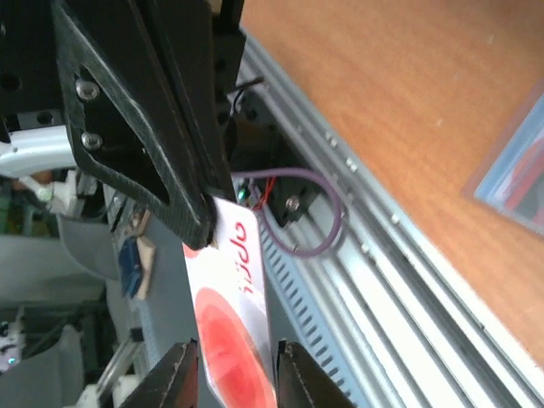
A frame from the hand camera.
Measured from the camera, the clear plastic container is 23.1 cm away.
